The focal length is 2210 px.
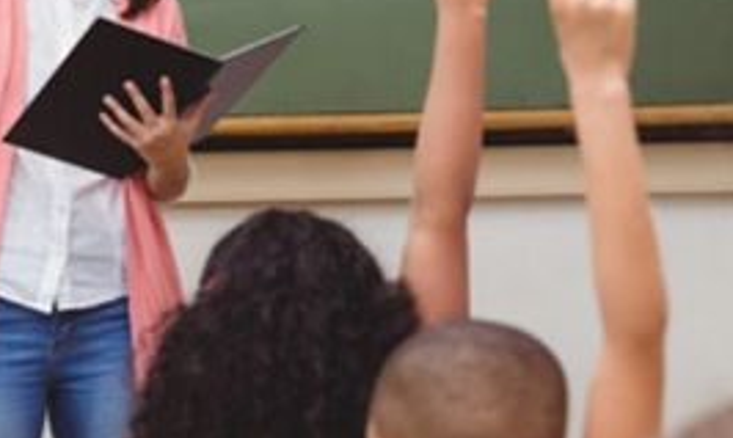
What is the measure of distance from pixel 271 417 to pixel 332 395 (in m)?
0.06

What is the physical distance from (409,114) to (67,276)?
3.10ft

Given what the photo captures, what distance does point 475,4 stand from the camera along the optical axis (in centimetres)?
214

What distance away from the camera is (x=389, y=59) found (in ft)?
12.9

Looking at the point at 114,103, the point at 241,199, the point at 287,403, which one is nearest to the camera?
the point at 287,403

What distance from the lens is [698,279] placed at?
4.08 metres

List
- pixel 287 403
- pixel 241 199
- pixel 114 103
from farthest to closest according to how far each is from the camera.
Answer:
pixel 241 199 > pixel 114 103 > pixel 287 403

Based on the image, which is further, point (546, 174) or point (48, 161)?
point (546, 174)

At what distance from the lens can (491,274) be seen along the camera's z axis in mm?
4038

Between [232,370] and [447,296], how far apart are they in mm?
312

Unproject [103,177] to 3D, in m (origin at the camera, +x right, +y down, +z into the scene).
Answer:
(-0.39, -0.06, 3.23)

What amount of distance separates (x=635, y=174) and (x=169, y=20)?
1875 mm

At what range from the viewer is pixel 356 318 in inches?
82.0

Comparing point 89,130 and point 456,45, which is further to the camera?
point 89,130

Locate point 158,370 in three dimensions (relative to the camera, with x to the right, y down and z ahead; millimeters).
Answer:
(-200, 146, 2117)

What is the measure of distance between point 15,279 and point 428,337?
1.58 metres

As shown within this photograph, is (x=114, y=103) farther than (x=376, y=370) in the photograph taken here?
Yes

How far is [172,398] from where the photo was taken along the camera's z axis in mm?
2083

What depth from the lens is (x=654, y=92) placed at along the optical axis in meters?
3.96

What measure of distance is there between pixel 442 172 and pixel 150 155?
2.99 ft

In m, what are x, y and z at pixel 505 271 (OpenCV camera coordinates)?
(0.25, 0.09, 4.03)

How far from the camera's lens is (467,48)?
2.17m

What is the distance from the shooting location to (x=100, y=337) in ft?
10.5
